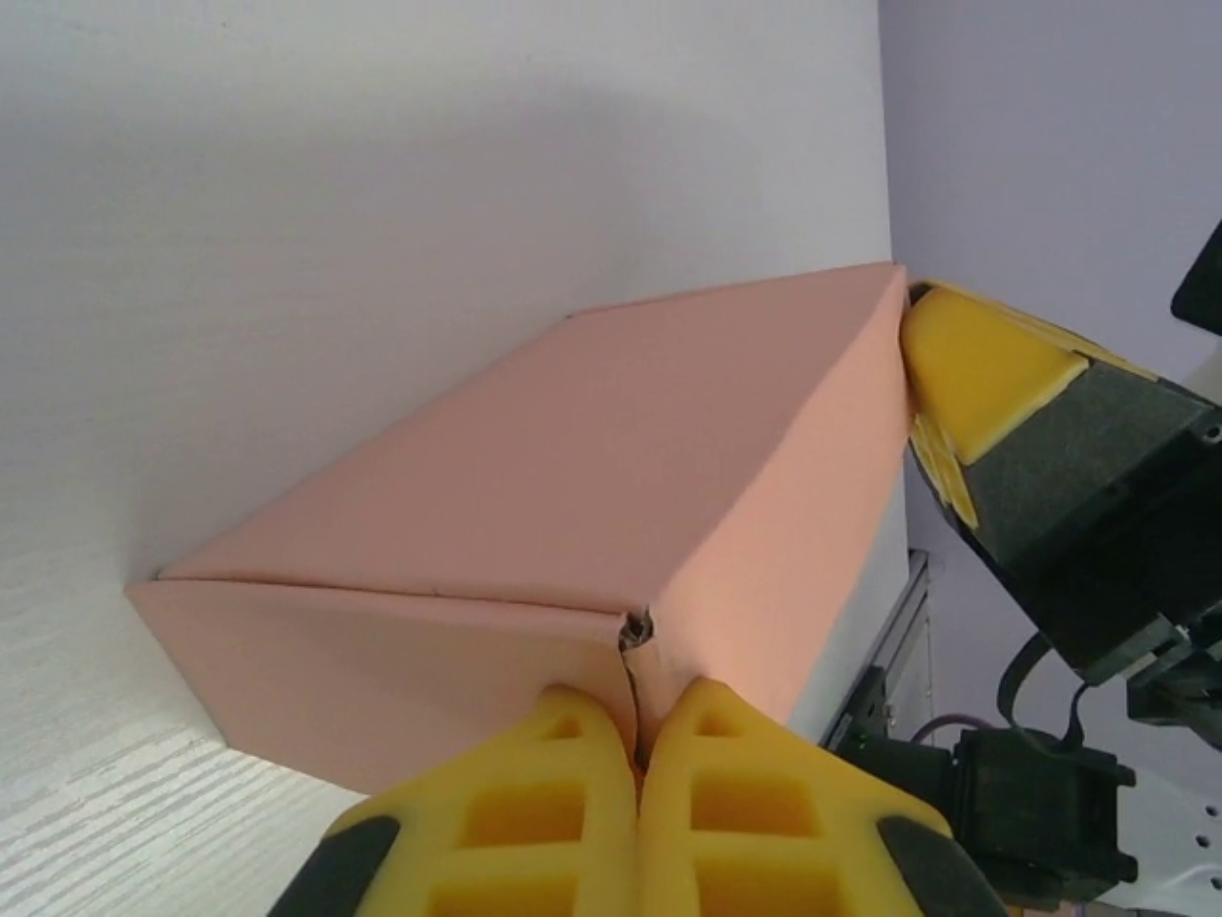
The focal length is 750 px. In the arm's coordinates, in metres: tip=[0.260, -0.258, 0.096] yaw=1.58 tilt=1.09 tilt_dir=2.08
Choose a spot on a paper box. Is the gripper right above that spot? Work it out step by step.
Paper box: pixel (638, 511)
Going straight down, the gripper lands at: (236, 645)
Gap right in the image ≈ 0.005 m
Gap up in the image ≈ 0.028 m
Image right, in the arm's axes = (cos(yaw), sin(yaw)) = (cos(1.58), sin(1.58)) = (-0.009, 1.000)
Image up, in the arm's axes = (-sin(yaw), cos(yaw)) = (-1.000, -0.009)
Move = gap right * image right + gap up * image up = 0.005 * (-0.009, 1.000) + 0.028 * (-1.000, -0.009) = (-0.028, 0.005) m
Goal = tip + move = (0.260, -0.258) + (-0.028, 0.005) = (0.232, -0.253) m
Length of the move = sqrt((-0.028)^2 + 0.005^2) = 0.028 m
Lined up (within 0.02 m)? 0.028 >= 0.02, so no
